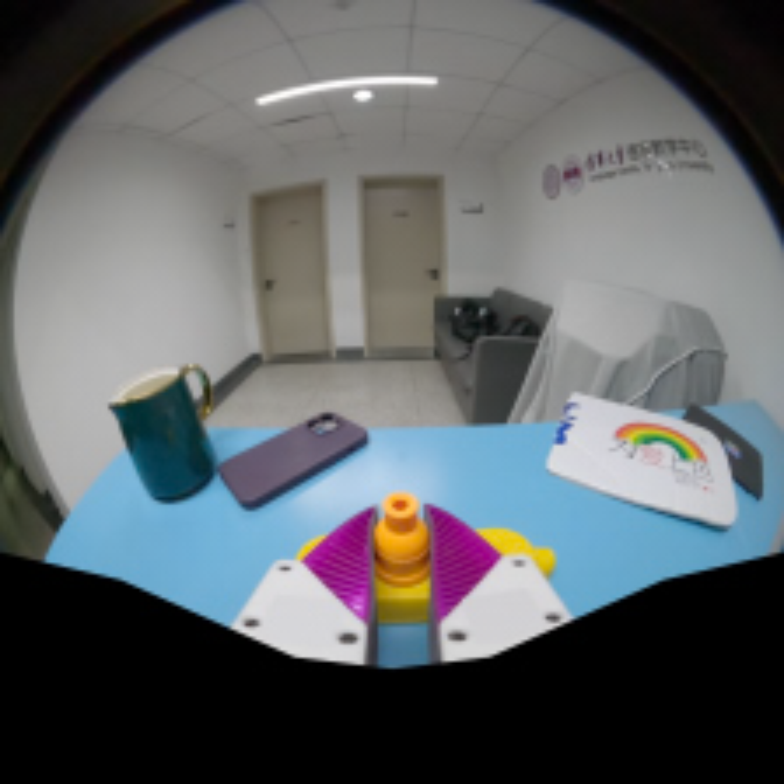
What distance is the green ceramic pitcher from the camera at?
0.216 meters
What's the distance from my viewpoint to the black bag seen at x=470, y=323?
2.523 meters
